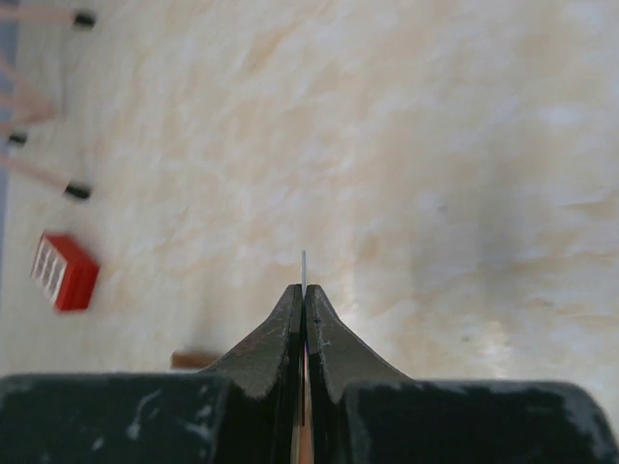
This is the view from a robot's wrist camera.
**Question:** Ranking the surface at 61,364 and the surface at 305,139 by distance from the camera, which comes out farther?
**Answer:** surface at 61,364

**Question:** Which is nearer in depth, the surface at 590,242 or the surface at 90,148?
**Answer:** surface at 590,242

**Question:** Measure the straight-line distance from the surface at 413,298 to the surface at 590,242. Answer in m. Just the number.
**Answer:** 0.108

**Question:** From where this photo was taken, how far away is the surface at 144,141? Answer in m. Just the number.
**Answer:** 0.473

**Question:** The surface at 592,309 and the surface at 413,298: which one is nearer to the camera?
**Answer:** surface at 592,309

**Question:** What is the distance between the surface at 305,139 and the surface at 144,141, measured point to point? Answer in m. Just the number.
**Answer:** 0.226

